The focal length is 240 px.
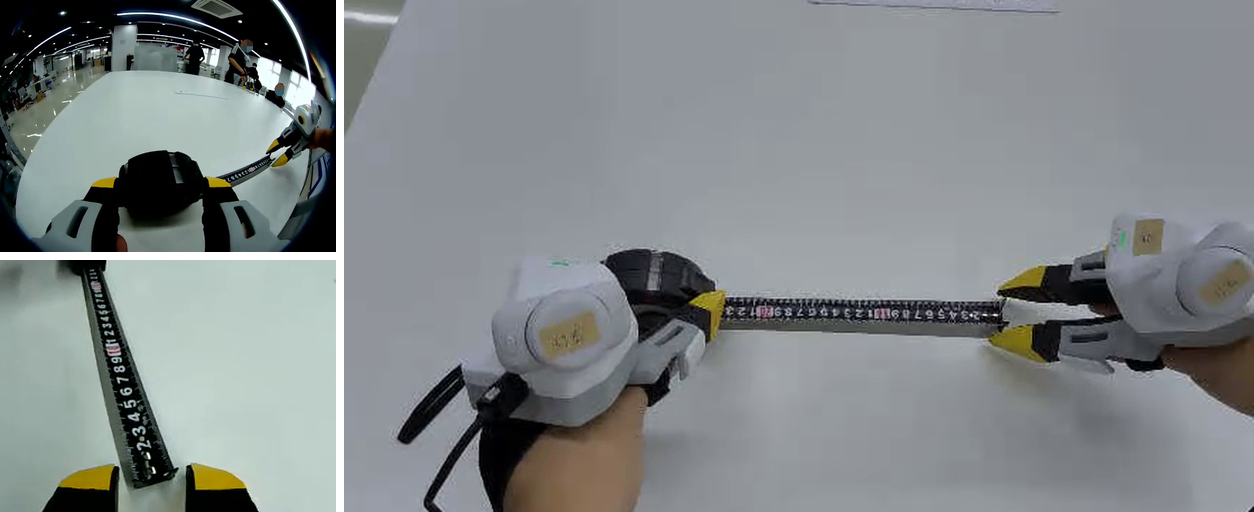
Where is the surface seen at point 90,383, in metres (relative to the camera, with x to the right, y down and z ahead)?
(-0.056, -0.001, 0.167)

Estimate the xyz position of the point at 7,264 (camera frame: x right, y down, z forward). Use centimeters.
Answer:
(-27.0, -19.2, 29.2)

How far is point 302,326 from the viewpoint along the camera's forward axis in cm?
21.4

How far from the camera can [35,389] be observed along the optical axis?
0.160 m

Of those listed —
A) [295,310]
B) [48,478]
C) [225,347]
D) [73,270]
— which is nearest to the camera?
[48,478]

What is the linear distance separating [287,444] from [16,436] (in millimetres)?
188

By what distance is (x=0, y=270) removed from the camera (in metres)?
0.281

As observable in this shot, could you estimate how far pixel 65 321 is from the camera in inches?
8.25

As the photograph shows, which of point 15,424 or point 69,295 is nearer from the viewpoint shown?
point 15,424

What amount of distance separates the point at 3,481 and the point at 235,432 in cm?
15.8

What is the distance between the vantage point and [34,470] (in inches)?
5.11

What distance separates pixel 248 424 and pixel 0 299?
307mm

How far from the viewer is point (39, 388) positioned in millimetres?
161

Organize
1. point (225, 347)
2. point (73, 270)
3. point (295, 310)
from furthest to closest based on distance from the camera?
point (73, 270) → point (295, 310) → point (225, 347)

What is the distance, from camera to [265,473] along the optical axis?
13.9 cm

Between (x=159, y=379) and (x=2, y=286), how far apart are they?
0.270 m

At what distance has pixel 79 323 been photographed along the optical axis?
0.685 feet

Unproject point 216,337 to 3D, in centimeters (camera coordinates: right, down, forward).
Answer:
(4.3, -4.1, 20.2)

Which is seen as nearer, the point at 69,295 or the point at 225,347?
the point at 225,347

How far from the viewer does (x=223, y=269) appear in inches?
11.20

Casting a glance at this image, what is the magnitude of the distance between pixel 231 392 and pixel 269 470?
63 mm

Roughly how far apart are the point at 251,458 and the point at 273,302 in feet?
0.599
